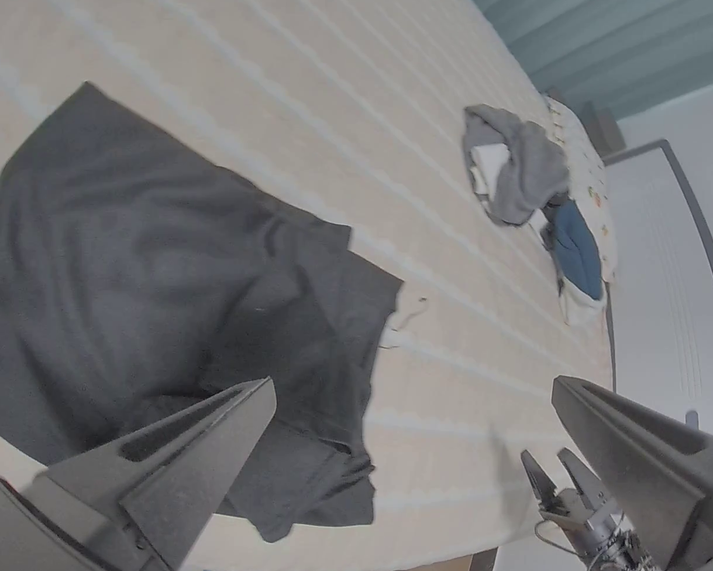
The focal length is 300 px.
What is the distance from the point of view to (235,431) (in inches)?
3.26

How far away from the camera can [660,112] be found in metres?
0.895

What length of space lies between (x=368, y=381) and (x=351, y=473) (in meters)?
0.076

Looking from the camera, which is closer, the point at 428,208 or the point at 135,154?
the point at 135,154

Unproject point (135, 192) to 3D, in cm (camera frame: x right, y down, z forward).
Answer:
(-13.9, -5.1, 16.3)

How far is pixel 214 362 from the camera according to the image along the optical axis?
185 mm

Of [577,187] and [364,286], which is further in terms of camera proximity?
[577,187]

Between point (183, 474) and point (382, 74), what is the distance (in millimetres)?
431

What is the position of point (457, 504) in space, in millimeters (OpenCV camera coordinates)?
(105, 258, 304)

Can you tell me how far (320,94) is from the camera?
27.7 cm

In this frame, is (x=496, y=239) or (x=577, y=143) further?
(x=577, y=143)

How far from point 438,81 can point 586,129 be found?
1342 mm

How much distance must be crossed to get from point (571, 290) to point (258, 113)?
2.187 ft

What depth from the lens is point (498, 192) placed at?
41.2 cm

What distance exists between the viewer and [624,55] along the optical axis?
79.8 cm

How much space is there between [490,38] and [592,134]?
2.819 ft

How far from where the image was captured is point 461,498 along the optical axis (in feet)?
1.016

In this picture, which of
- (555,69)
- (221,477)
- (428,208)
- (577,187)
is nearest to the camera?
(221,477)

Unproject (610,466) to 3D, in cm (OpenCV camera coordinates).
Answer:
(6.0, 4.8, 5.4)

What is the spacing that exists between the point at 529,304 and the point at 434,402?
295mm

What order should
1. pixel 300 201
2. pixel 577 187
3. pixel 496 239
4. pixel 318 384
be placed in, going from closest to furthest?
pixel 318 384, pixel 300 201, pixel 496 239, pixel 577 187

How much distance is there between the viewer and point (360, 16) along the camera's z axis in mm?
335

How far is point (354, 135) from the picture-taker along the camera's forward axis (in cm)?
29.8
